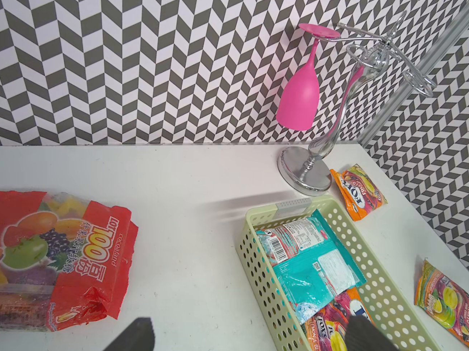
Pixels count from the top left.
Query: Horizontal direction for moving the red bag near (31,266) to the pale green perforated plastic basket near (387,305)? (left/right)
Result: right
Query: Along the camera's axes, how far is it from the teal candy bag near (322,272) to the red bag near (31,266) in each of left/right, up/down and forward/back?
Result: left by 14.0 inches; up by 1.9 inches; back by 4.7 inches
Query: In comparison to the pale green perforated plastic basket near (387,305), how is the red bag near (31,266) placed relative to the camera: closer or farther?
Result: closer
